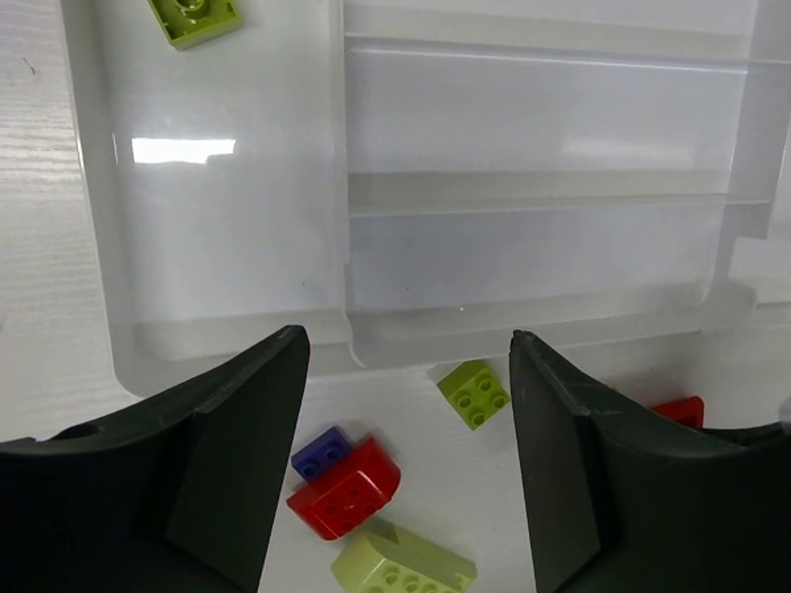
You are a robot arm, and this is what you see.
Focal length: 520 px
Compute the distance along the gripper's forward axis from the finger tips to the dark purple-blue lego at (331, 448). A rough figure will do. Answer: About 4 centimeters.
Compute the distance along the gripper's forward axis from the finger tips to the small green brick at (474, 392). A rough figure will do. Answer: About 7 centimeters.
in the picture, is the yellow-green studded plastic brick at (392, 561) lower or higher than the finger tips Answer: The yellow-green studded plastic brick at (392, 561) is lower in the picture.
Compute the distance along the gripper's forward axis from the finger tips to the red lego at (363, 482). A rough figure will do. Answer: About 2 centimeters.
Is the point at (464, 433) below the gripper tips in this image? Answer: Yes.
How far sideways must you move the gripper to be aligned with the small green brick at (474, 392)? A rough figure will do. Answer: That's 4 centimeters to the right.
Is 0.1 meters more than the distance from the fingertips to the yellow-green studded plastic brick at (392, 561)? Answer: No.
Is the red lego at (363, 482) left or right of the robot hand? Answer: Hmm, left.
